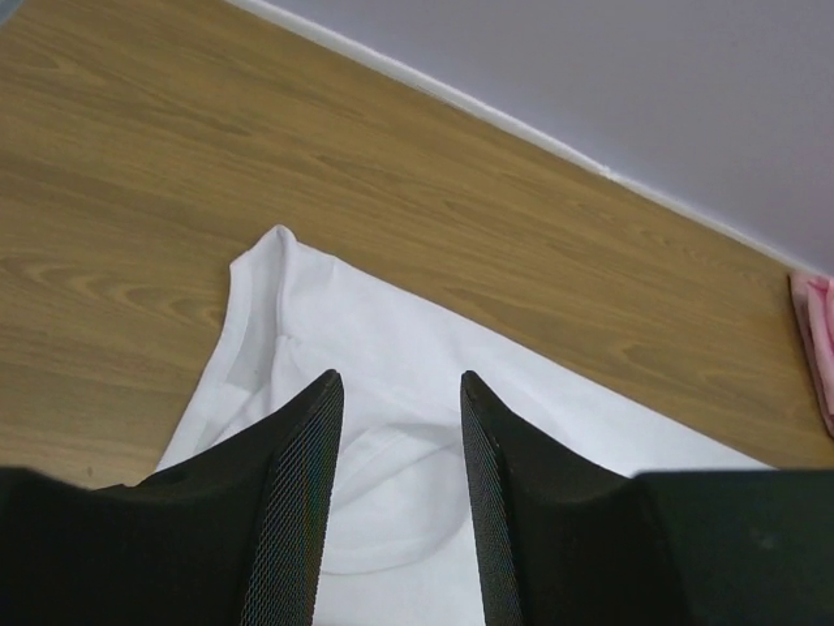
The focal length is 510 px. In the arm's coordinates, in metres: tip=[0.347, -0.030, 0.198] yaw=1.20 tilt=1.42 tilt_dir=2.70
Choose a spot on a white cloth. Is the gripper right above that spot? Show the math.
White cloth: pixel (305, 316)
Where the gripper would land: (275, 498)
Gap right in the image ≈ 0.002 m
Gap up in the image ≈ 0.118 m
Image right, in the arm's axes = (cos(yaw), sin(yaw)) = (cos(1.20), sin(1.20)) = (0.362, 0.932)
Image up, in the arm's axes = (-sin(yaw), cos(yaw)) = (-0.932, 0.362)
Move = gap right * image right + gap up * image up = 0.002 * (0.362, 0.932) + 0.118 * (-0.932, 0.362) = (-0.109, 0.045) m
New position = tip + move = (0.347, -0.030) + (-0.109, 0.045) = (0.238, 0.015) m
Length of the move = sqrt((-0.109)^2 + 0.045^2) = 0.118 m
Lined up (within 0.02 m)? 0.118 >= 0.02, so no
